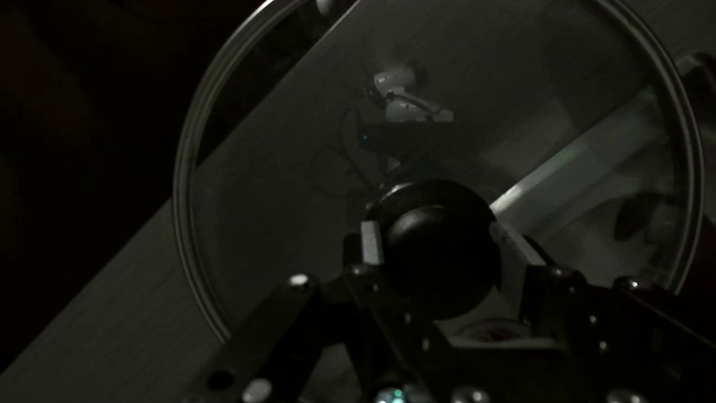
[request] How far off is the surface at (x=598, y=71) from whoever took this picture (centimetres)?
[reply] 19 cm.
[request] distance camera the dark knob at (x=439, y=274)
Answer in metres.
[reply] 0.16 m.
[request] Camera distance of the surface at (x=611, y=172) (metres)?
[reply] 0.20 m.
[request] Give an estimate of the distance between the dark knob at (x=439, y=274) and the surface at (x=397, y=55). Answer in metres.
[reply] 0.11 m.
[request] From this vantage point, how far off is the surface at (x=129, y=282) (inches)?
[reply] 10 in.
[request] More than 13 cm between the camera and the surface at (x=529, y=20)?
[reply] Yep.
